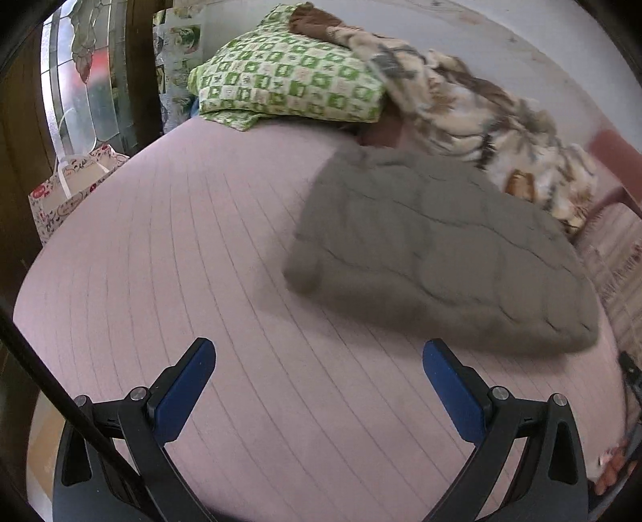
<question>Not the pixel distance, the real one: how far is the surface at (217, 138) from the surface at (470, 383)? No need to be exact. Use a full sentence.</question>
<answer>Between the surface at (217, 138) and the surface at (470, 383), the distance is 629 millimetres.</answer>
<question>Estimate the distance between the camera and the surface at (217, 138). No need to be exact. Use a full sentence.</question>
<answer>The distance between the lens and the surface at (217, 138) is 496 millimetres.</answer>
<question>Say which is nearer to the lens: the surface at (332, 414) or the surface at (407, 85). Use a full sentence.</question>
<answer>The nearer to the camera, of the surface at (332, 414) and the surface at (407, 85), is the surface at (332, 414).</answer>
